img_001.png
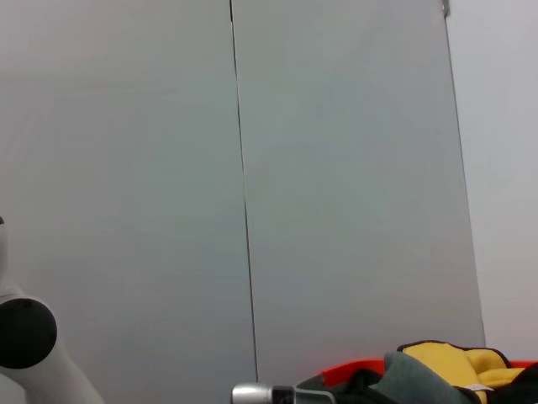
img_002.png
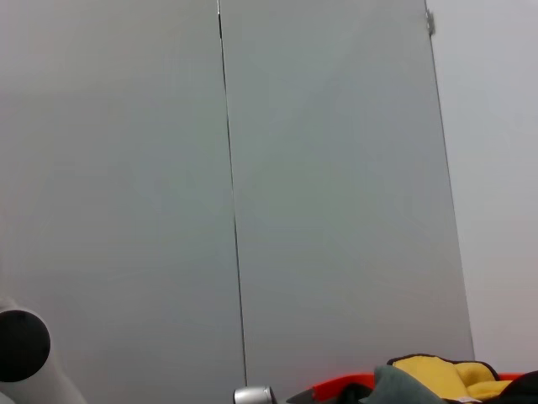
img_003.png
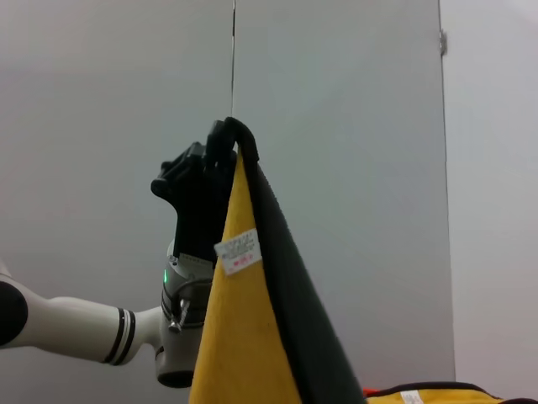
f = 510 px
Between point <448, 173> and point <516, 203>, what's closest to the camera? Point <516, 203>
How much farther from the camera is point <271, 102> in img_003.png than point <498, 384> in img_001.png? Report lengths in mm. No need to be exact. 226 mm
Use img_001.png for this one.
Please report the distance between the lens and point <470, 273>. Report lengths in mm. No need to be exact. 852 mm
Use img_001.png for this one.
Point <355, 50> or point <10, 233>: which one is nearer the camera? Point <10, 233>
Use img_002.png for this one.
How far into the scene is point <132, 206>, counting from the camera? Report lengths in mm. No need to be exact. 767 mm
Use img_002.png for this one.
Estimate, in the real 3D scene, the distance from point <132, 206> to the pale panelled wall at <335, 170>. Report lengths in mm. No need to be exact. 332 mm
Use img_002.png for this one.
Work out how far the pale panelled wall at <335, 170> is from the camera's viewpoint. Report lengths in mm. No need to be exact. 848 mm
